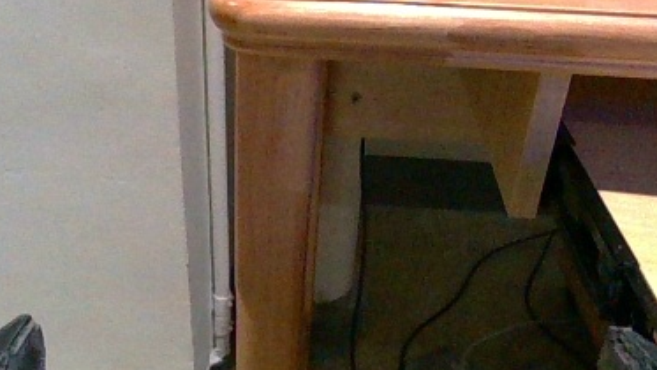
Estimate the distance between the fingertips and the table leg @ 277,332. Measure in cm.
about 31.2 cm
